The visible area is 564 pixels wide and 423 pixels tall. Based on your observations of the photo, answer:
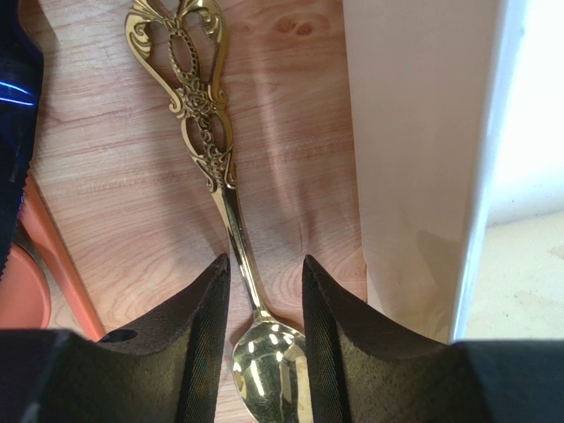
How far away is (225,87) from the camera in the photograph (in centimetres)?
11.0

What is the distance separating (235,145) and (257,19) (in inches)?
1.48

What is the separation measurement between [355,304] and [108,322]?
0.394 ft

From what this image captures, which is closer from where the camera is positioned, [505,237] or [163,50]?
[163,50]

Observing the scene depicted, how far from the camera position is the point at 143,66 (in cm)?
10.3

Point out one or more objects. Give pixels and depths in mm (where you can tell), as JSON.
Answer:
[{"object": "orange utensil", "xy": [54, 255], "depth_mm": 133}, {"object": "ornate gold spoon", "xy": [204, 123], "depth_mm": 115}, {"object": "tray wall", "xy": [416, 158]}]

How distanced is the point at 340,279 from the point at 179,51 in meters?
0.111

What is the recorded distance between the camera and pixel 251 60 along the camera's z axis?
0.107 m

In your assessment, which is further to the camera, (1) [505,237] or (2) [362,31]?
(1) [505,237]

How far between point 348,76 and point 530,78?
0.193 ft

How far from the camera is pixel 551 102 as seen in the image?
12.7cm

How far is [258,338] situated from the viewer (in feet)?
0.568

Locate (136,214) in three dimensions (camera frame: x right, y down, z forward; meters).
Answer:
(-0.052, 0.001, 0.132)

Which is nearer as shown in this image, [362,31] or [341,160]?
[362,31]

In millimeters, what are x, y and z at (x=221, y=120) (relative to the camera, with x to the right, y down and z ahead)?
(-19, -27, 115)

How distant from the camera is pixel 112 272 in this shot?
0.147m

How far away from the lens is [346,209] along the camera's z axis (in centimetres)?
14.3

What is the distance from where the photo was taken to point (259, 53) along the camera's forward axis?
106 mm
